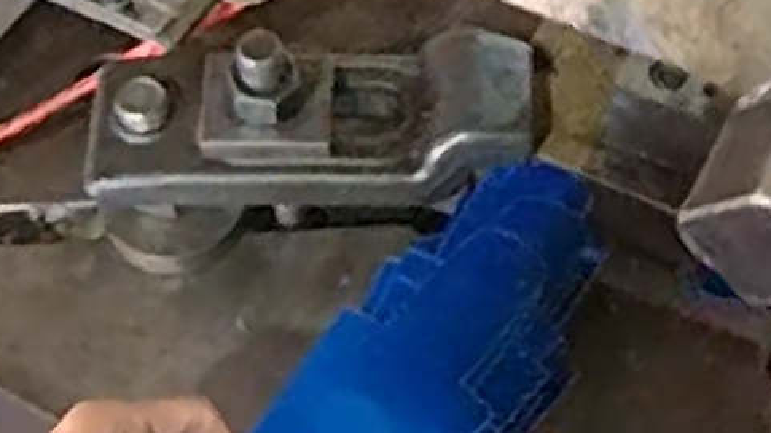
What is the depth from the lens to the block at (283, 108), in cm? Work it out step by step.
Edge pixels: (90, 124), (534, 116)
Physical size across the view ≈ 19.7 cm
Apparent size = √((534 − 90)² + (124 − 116)²) = 444 px
Focal length ≈ 1220 px
Depth = focal length × physical size / apparent size = 1220 × 19.7 / 444 = 54.1 cm
